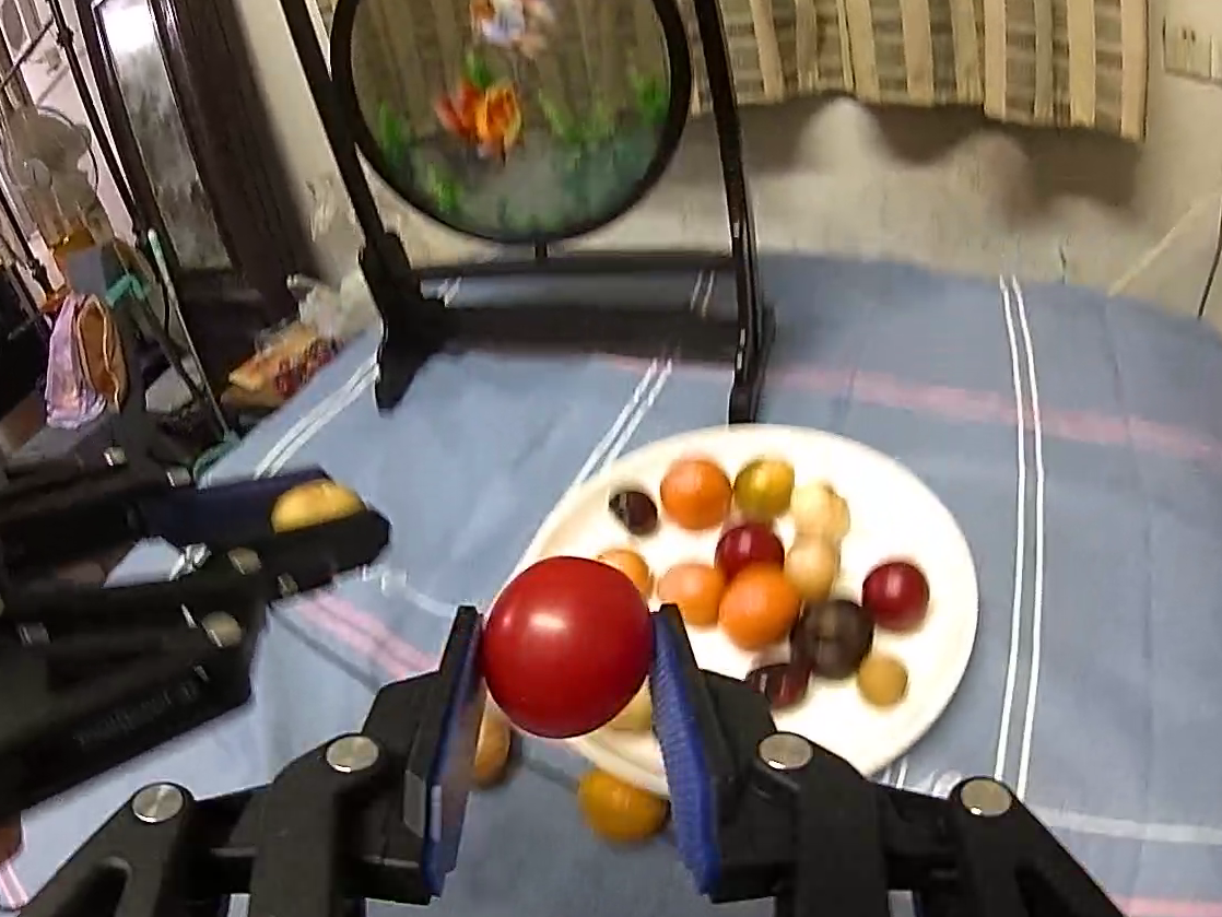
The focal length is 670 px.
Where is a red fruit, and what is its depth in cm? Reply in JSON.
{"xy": [567, 643], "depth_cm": 10.2}
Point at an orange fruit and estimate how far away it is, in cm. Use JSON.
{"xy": [623, 803], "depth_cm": 27.9}
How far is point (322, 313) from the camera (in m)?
1.359
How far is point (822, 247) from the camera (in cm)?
110.4
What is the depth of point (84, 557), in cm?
14.5
